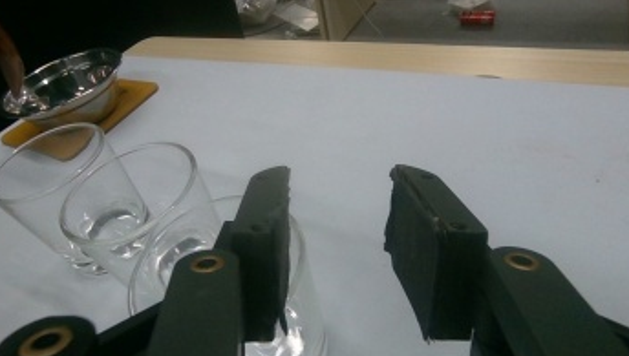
Of point (500, 15) and point (63, 216), the one with the larger depth is point (500, 15).
The actual distance between point (567, 201) and point (123, 15) is close to 1335 millimeters.
From the lens, point (83, 218) is about 216 millimeters away.
From the camera, point (626, 30) is more distant than point (123, 15) by 338 millimeters.
